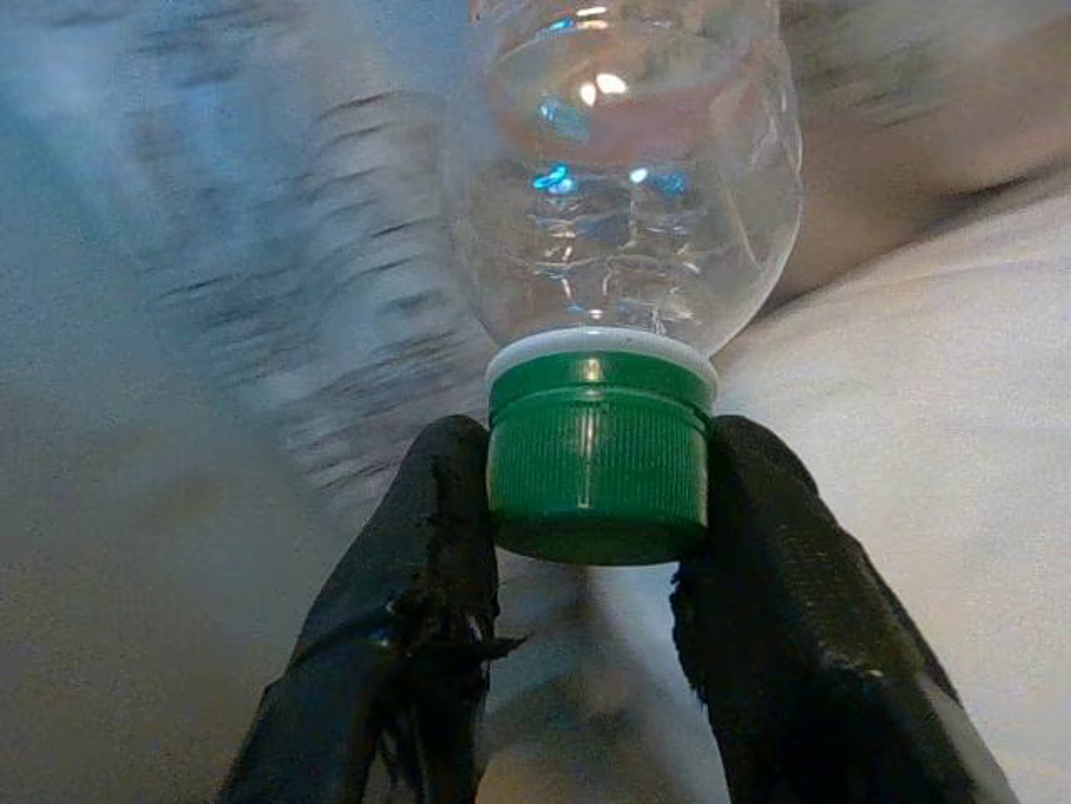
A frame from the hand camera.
- For a two-finger grasp, how wide is the green cap?
(1) 1.0 inches
(2) 1.8 inches
- 1
- What's the depth of the green cap in this frame?
(1) 6.0 inches
(2) 24.5 inches
(3) 3.0 inches
(4) 12.1 inches
- 3
